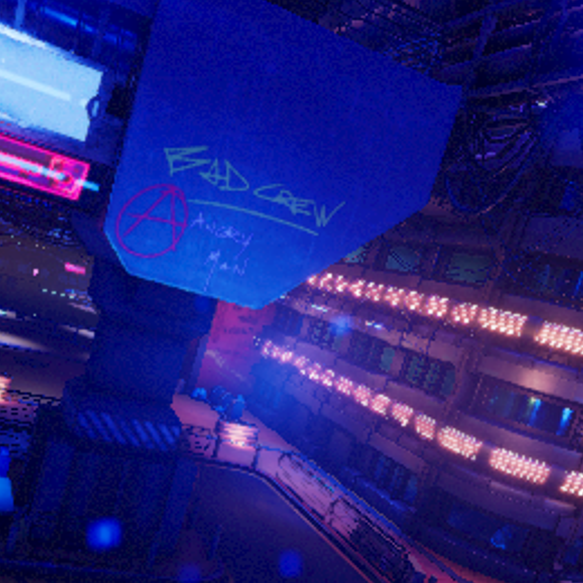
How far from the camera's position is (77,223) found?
1928cm

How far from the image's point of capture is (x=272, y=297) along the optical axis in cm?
1681

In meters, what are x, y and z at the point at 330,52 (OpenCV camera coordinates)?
(0.76, -4.96, 16.74)

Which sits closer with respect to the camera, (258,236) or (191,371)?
(258,236)

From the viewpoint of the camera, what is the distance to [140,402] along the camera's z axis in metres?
19.0

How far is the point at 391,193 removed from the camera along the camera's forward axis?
17742mm

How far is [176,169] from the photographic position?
51.2 ft

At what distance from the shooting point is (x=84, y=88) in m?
14.6

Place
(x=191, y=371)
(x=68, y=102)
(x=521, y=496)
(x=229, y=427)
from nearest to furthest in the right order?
(x=68, y=102)
(x=521, y=496)
(x=229, y=427)
(x=191, y=371)

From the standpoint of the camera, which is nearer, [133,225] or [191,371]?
[133,225]

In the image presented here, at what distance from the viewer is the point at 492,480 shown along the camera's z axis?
2636 centimetres

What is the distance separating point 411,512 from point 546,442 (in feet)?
19.2

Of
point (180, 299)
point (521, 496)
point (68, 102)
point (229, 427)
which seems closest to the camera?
point (68, 102)

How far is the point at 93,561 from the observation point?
1698 cm

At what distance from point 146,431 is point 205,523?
5.74m

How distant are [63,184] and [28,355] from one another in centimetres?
2919

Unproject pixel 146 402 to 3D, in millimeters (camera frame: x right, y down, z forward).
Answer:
(-3983, 3108, 19120)

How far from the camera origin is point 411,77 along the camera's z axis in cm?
1760

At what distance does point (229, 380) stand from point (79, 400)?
27423mm

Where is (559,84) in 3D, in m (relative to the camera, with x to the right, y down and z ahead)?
(6.10, -4.56, 18.18)

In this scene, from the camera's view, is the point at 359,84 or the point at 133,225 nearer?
the point at 133,225

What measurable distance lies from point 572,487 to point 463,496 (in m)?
3.81

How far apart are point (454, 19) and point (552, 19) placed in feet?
11.9
